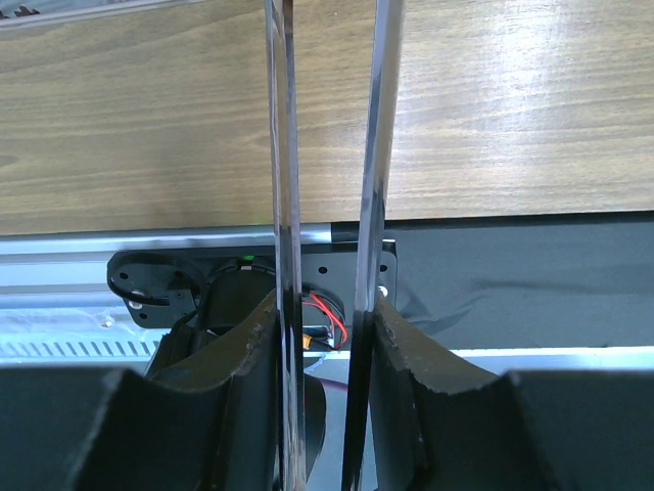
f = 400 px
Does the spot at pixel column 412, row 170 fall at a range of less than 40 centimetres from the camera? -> Yes
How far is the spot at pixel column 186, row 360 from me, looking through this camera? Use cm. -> 8.4
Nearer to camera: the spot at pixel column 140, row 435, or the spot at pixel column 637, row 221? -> spot at pixel column 140, row 435
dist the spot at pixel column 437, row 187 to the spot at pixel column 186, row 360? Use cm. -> 19.6
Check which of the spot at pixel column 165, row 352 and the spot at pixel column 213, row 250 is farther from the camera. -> spot at pixel column 213, row 250
